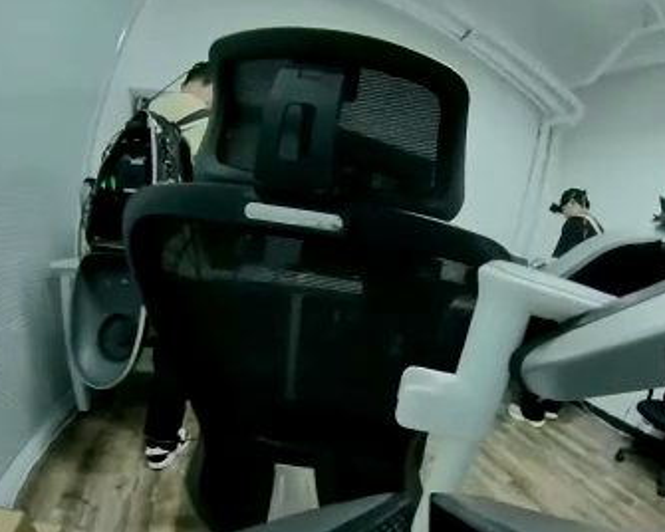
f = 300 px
Compute the depth of the surface at (445,288) in camera coordinates. Use centimetres. 32.7cm
Where along the depth axis is the surface at (546,495), counting from the camera, in centimetres? 89.8cm
Which one is closer up, the surface at (427,358) or the surface at (342,132)? The surface at (342,132)
The surface at (312,175) is how far from the camera, in centimetres? 27.2cm
Distance of the surface at (521,384) from camera < 20cm? Yes
Range to the surface at (525,128), in centimetres? 250.7cm
